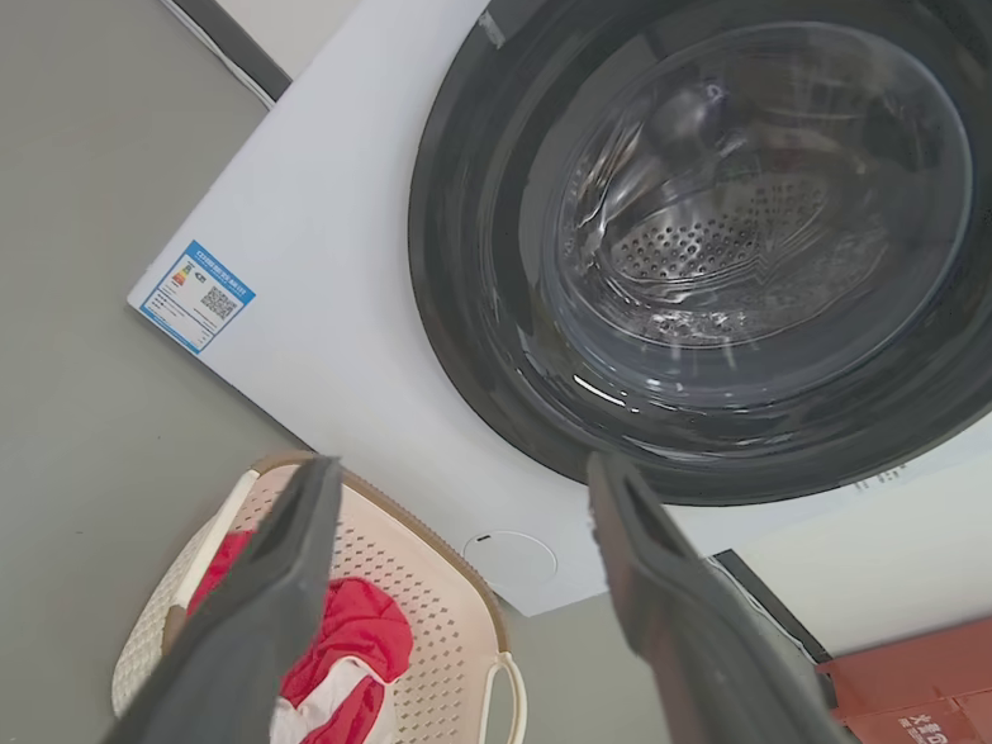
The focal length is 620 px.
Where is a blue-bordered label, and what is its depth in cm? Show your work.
Location: (202, 295)
Edge pixels: (166, 273), (225, 325)
Size in the image = √((225 - 166)² + (325 - 273)²) = 79 px
Actual size ≈ 7.8 cm
Depth = focal length · actual size / size in the image = 620 · 7.8 / 79 = 61.2 cm
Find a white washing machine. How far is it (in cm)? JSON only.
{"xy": [764, 216], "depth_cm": 51.1}
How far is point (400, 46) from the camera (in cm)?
46.4
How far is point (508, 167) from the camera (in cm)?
47.8
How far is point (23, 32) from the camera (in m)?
0.70
